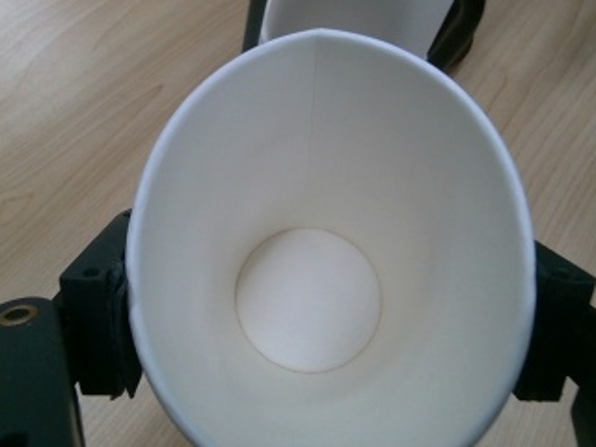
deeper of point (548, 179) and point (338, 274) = point (548, 179)
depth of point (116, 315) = 7cm
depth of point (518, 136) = 26cm
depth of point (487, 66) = 28cm
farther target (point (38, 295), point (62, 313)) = point (38, 295)
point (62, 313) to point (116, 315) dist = 1cm
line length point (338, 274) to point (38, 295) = 13cm
